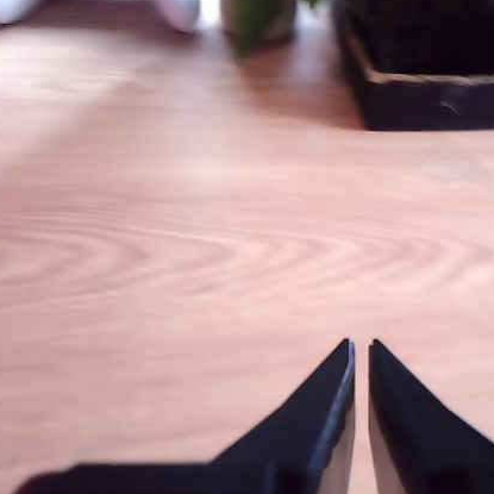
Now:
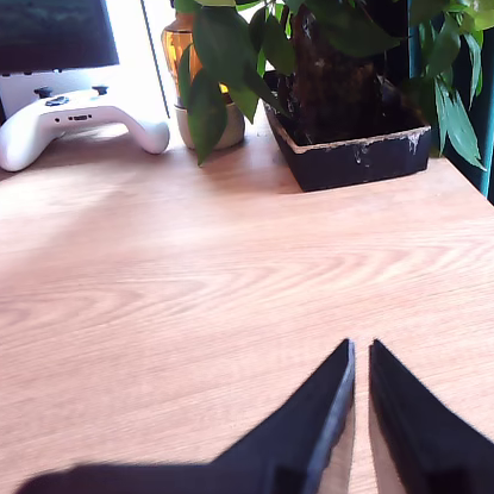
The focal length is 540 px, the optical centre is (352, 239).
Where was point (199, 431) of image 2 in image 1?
out of view
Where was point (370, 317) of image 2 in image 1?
[442, 345]
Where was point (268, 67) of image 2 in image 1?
out of view
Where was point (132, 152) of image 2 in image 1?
[154, 24]
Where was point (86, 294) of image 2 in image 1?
[76, 240]
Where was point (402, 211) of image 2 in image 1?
[491, 184]
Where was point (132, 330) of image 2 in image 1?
[133, 310]
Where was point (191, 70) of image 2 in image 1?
out of view
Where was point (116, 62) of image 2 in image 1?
out of view
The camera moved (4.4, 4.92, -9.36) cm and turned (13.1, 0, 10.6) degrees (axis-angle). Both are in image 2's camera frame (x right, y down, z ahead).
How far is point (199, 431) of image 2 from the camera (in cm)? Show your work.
In image 1: out of view, so can't triangulate
Depth by eye ≈ 26.0 cm
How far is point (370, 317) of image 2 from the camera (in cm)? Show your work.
In image 1: (442, 345)
Lens distortion: small
Without the rotation = (442, 345) rotated by (-13.1, 0, -10.6) degrees = (480, 461)
Shift in y = 461 − 317 = 144 px
Pixels from centre = 461 − 239 = 222 px
Depth = (focal length × move down − pixels from centre × move ahead) / shift = (540 × 4.92 − 222 × (-9.36)) / 144 = (2656.8 − (-2077.92)) / 144 = 4734.72 / 144 = 32.9 cm
